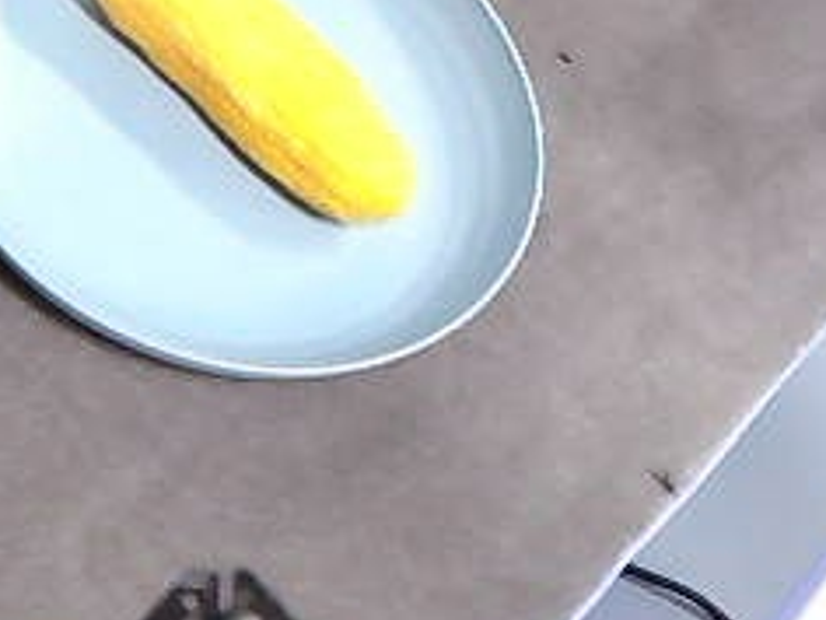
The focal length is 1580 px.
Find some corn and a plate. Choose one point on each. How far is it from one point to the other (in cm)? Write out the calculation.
Corn: pixel (229, 40), depth ~ 48.8 cm
Plate: pixel (110, 194), depth ~ 47.7 cm
Offset in the image plane ~ 6.0 cm
Depth offset = 48.8 - 47.7 = 1.1 cm
Straight-line distance = sqrt(offset in the image plane**2 + depth offset**2) = sqrt(6.0**2 + 1.1**2) = 6.1 cm
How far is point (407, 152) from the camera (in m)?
0.50
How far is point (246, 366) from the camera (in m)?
0.45
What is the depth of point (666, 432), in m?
0.49
